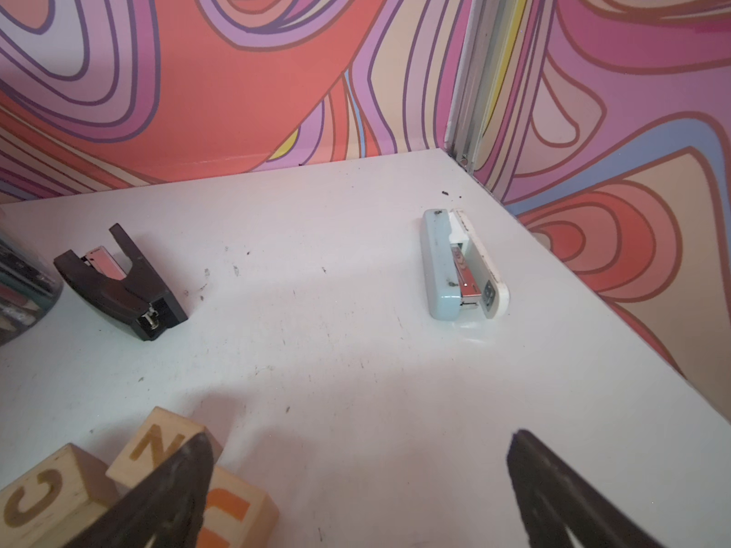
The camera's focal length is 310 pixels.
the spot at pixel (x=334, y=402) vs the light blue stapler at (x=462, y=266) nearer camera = The spot at pixel (x=334, y=402).
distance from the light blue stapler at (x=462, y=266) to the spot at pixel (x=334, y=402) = 0.127 m.
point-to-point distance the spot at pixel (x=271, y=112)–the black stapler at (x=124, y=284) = 0.256 m.
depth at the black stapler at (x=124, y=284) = 0.210 m.
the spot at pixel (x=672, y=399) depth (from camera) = 0.192 m.
